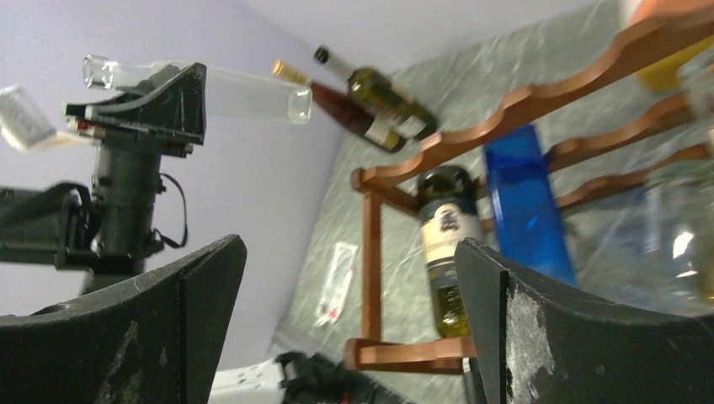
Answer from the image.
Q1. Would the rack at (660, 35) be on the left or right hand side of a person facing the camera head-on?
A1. left

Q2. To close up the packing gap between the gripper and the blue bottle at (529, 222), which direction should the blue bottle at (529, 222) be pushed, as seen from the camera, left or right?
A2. left

